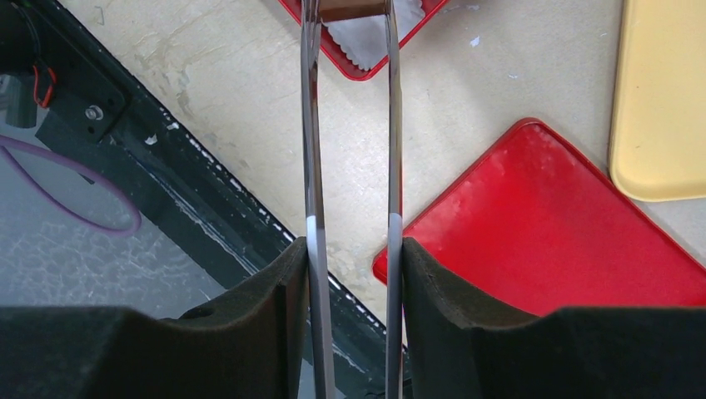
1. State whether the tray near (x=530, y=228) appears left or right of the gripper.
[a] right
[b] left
a
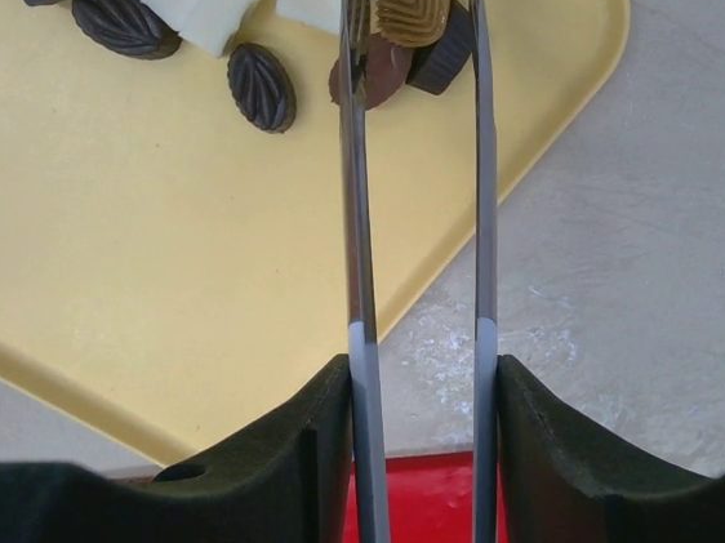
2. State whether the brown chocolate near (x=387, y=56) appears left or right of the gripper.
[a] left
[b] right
a
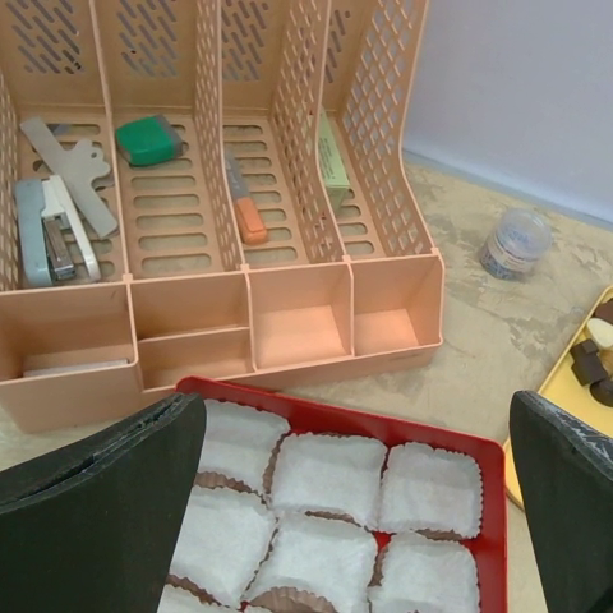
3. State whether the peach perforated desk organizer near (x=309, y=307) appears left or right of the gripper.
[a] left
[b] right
a
